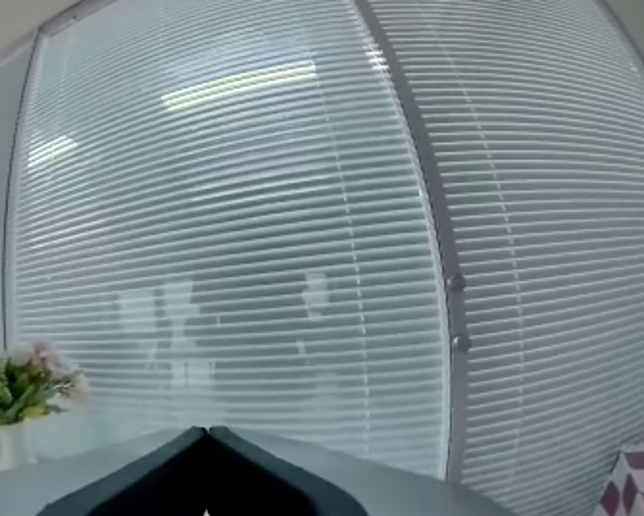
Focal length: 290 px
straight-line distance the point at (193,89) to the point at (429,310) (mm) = 666
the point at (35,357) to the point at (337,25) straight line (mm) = 929
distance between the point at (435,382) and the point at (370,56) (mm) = 657
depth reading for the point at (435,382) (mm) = 520
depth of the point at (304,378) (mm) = 506
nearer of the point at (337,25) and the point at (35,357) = point at (35,357)
